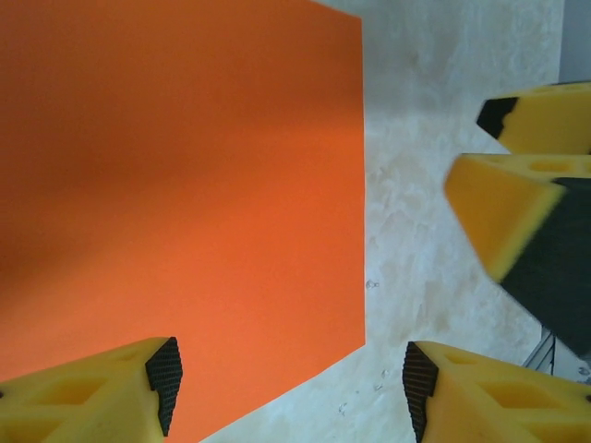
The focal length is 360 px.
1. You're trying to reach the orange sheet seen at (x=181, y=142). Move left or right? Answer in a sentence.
Aligning the TCP with the orange sheet seen at (x=181, y=142) requires a shift to the left.
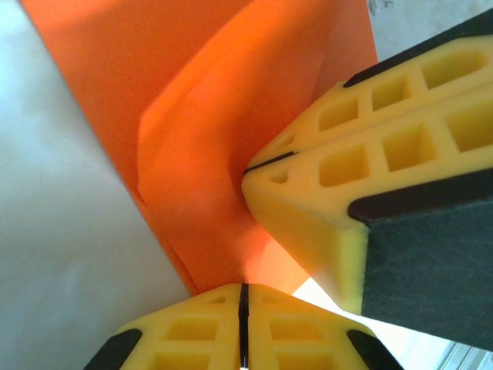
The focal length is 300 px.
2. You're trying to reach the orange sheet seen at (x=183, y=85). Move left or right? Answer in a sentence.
Aligning the TCP with the orange sheet seen at (x=183, y=85) requires a shift to the left.
